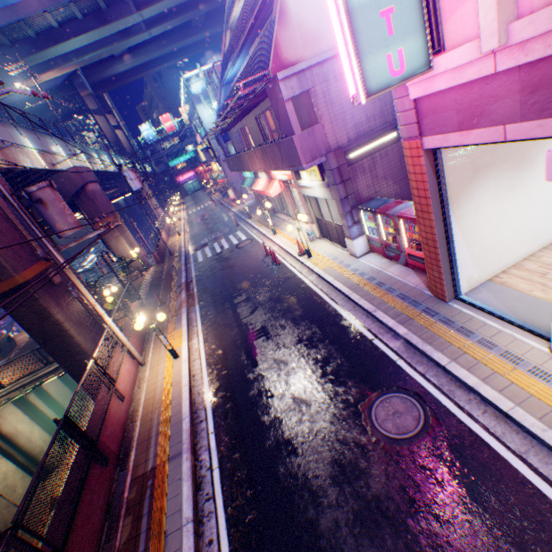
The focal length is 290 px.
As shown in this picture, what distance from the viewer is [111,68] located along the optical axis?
154 ft

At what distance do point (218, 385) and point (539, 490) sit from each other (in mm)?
7544

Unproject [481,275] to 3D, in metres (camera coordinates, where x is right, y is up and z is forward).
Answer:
(5.80, 0.01, 8.14)

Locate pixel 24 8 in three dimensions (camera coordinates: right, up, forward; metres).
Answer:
(-24.79, 26.35, 27.83)

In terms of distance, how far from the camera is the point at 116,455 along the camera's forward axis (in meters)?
7.77

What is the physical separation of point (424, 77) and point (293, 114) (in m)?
5.35

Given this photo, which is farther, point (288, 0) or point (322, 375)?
point (288, 0)

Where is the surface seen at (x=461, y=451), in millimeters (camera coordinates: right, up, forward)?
(3329, -3157, 5185)

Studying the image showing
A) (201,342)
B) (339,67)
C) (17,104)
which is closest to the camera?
(339,67)

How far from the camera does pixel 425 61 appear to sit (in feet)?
15.5

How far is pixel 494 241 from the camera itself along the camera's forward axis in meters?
7.85

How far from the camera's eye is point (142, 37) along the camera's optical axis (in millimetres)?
38545

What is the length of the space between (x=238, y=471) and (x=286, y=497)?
1.34 metres

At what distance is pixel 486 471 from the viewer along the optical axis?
15.8ft

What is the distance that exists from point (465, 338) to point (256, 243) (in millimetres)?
14893

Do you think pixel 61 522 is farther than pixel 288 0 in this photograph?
No

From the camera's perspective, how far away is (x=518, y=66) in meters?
4.07

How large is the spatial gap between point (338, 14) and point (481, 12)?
190cm

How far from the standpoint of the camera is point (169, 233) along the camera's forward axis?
36166 millimetres

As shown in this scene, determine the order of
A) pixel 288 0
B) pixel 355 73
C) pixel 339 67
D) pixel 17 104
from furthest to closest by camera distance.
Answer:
pixel 17 104 → pixel 339 67 → pixel 288 0 → pixel 355 73

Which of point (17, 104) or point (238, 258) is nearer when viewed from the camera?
point (238, 258)

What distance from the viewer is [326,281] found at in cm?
1186

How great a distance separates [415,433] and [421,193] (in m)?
5.29
